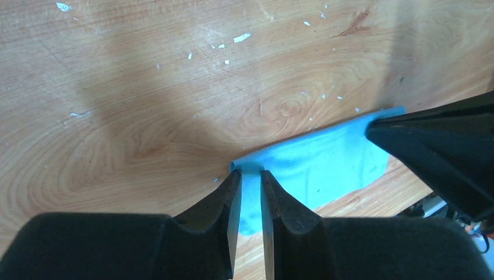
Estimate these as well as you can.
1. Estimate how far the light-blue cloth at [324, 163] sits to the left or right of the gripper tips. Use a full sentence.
With respect to the gripper tips, the lateral displacement of the light-blue cloth at [324, 163] is 0.053m to the right.
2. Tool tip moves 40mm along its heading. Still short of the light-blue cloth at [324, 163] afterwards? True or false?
False.
